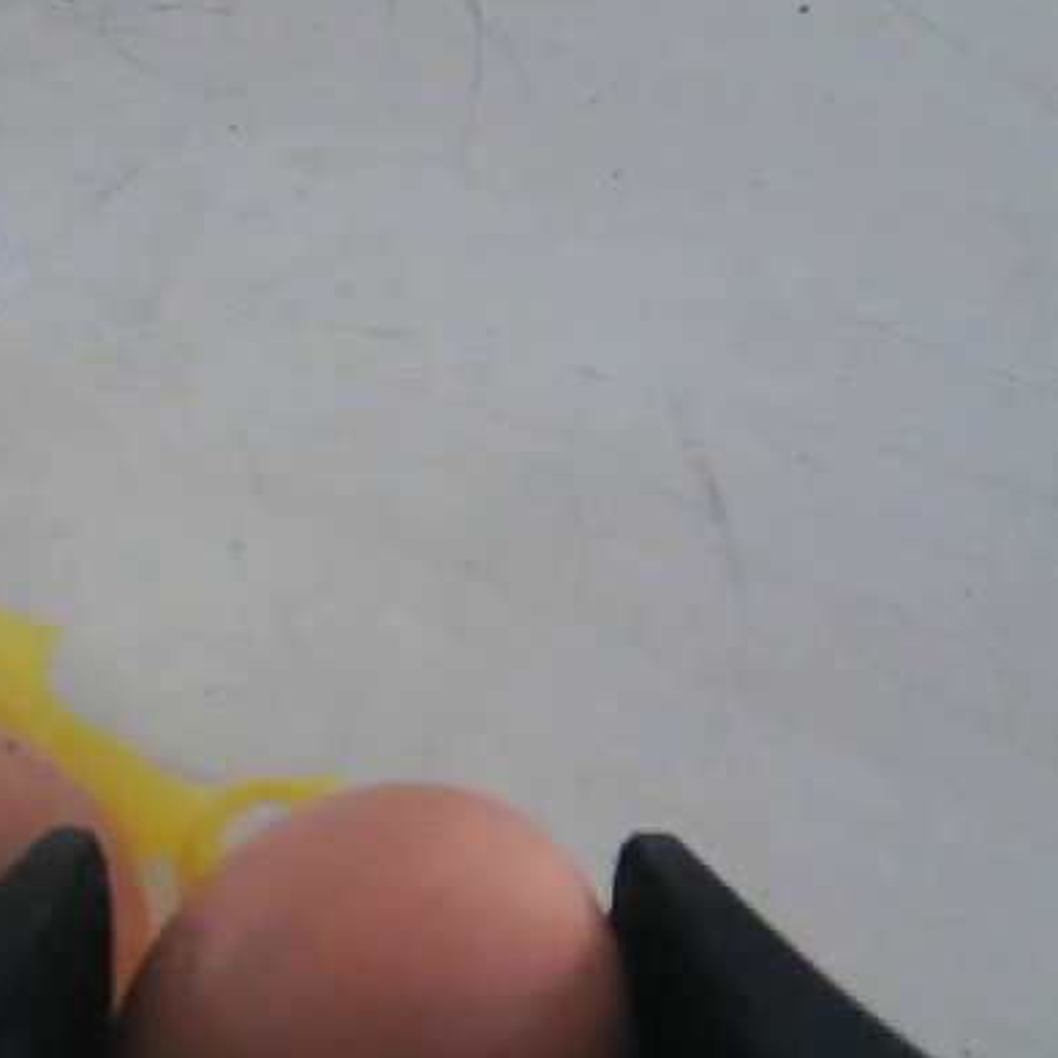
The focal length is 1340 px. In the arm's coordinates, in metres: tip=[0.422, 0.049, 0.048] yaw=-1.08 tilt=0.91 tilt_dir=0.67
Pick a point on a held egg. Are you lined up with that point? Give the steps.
Held egg: pixel (365, 1034)
Going straight down, the gripper lands at: (367, 927)
Error right in the picture: about 0.006 m
Error up in the picture: about -0.014 m
Picture right, in the arm's axes = (cos(yaw), sin(yaw)) = (cos(-1.08), sin(-1.08)) = (0.471, -0.882)
Picture up, in the arm's axes = (-sin(yaw), cos(yaw)) = (0.882, 0.471)
Move = error right * picture right + error up * picture up = 0.006 * (0.471, -0.882) + (-0.014) * (0.882, 0.471) = (-0.010, -0.012) m
Goal = tip + move = (0.422, 0.049) + (-0.010, -0.012) = (0.412, 0.037) m
Length of the move = sqrt((-0.010)^2 + (-0.012)^2) = 0.016 m
Lined up (within 0.02 m)? 0.016 < 0.02, so yes
